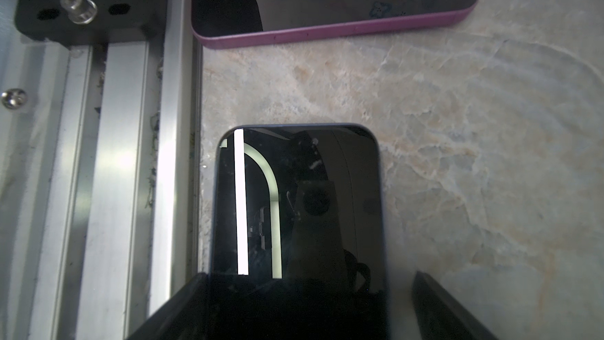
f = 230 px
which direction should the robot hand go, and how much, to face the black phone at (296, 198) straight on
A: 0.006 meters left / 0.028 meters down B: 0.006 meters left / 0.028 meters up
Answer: B
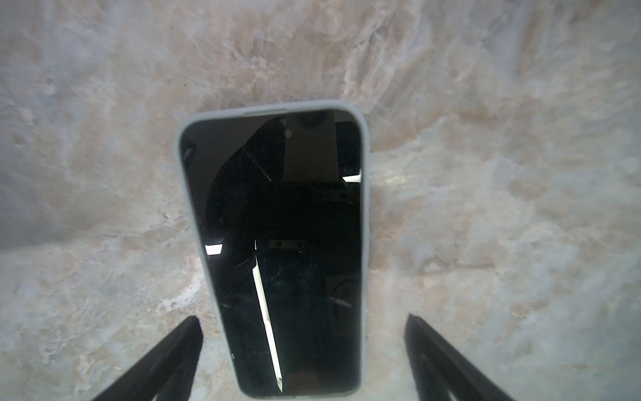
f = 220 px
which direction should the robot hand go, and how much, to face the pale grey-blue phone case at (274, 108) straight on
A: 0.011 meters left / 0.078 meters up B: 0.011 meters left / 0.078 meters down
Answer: A
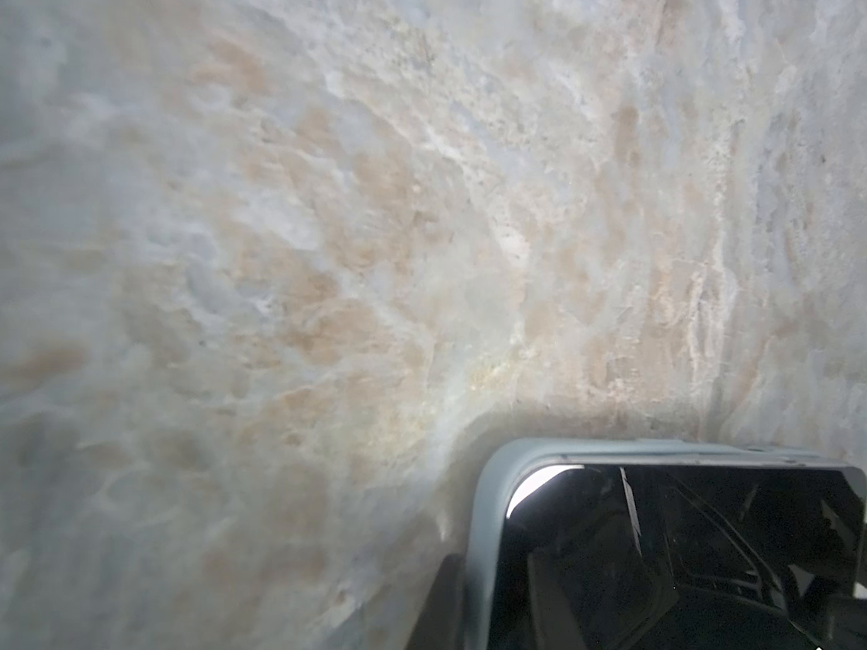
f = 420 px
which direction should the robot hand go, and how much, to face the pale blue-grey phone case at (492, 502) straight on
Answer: 0.001 meters right / 0.014 meters up
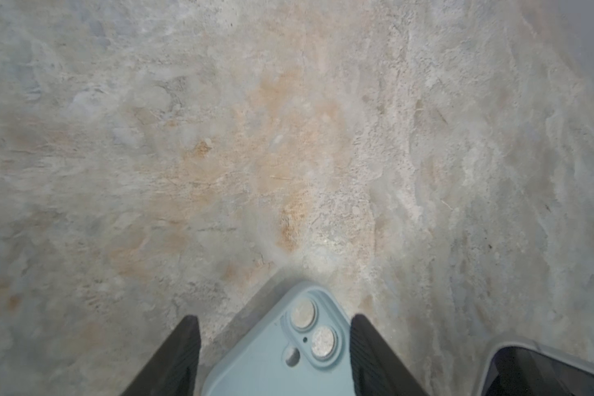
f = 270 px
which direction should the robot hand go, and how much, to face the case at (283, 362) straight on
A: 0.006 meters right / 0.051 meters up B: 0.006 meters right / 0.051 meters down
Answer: B
